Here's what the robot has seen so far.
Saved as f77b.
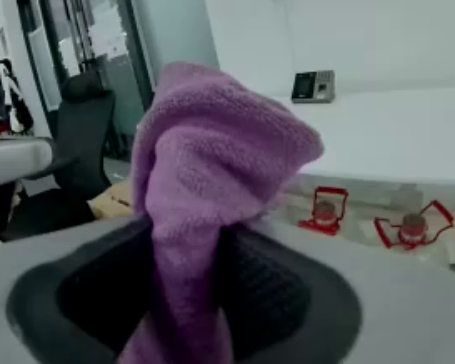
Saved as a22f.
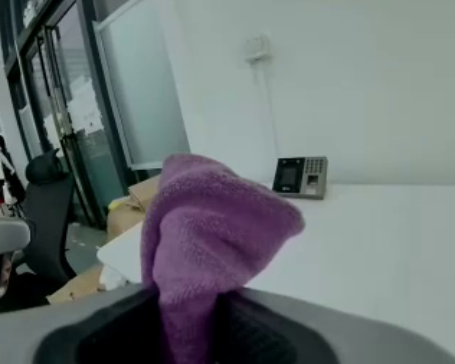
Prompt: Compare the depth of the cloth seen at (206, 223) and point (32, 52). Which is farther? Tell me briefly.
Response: Farther: point (32, 52)

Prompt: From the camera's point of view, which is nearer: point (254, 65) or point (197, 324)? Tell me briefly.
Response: Point (197, 324) is closer.

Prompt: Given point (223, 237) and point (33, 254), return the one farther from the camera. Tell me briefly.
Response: Point (33, 254).

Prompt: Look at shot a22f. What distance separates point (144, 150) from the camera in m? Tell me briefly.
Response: The camera is 1.599 m from point (144, 150).

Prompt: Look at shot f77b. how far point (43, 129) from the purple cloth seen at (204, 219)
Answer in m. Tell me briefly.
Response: Best guess: 4.453 m.

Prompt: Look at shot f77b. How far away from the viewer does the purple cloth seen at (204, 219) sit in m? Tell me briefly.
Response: Maybe 0.097 m.

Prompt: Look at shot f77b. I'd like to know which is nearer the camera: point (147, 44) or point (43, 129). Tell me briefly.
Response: Looks like point (147, 44).

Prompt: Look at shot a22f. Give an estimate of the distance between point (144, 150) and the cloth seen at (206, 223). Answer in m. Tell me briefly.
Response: ~1.657 m

